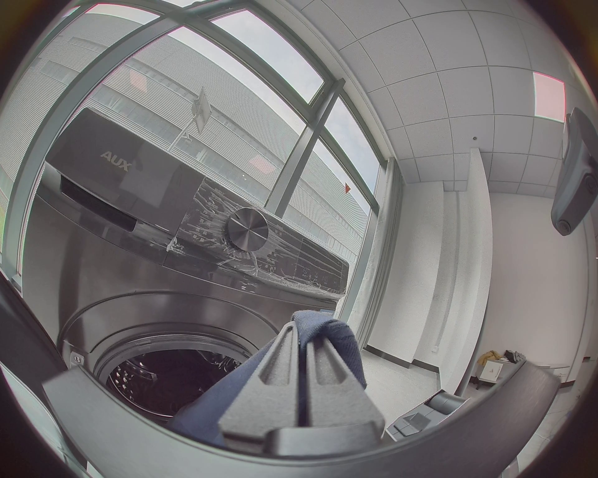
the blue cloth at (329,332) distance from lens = 68 millimeters
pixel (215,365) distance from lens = 452 millimeters
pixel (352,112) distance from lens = 1616 millimeters
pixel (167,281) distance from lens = 155 millimeters
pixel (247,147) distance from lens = 984 millimeters
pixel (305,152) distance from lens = 1110 millimeters
